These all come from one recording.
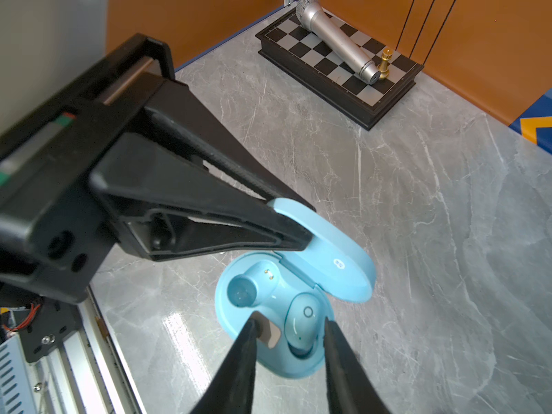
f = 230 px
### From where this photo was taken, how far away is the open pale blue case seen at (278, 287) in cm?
11.0

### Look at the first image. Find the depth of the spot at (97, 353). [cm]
33.8

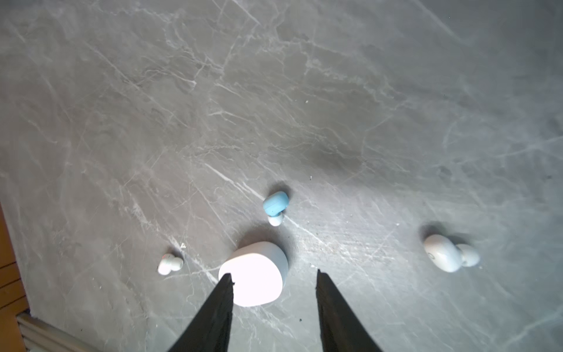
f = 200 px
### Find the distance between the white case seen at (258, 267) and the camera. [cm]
15.1

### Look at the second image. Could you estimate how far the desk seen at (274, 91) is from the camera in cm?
14.9

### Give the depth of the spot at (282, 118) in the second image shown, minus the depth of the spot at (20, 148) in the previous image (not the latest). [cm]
8.0

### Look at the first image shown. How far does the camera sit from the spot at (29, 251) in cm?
6.5

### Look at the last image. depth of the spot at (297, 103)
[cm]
14.5

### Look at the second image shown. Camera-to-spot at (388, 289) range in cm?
14.6

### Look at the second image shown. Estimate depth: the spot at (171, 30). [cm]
17.0

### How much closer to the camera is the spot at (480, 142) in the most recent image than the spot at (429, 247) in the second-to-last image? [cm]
22.0

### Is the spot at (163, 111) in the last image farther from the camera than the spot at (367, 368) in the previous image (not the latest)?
no

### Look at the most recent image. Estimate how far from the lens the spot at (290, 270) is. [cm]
17.1

